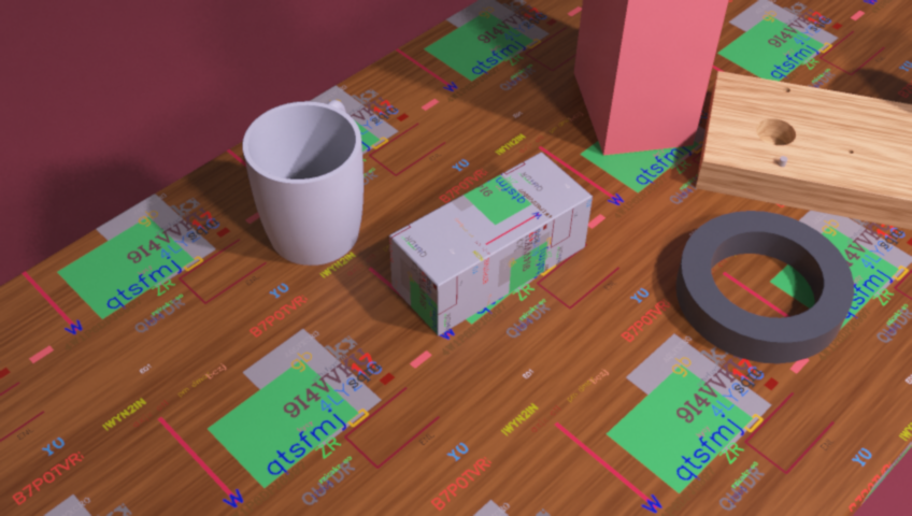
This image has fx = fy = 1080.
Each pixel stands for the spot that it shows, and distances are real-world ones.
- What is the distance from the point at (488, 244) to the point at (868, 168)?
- 0.299m
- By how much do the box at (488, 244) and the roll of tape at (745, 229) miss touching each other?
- 0.068m
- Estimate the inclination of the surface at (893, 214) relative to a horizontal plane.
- 90 degrees
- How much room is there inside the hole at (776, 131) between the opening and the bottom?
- 0.019m
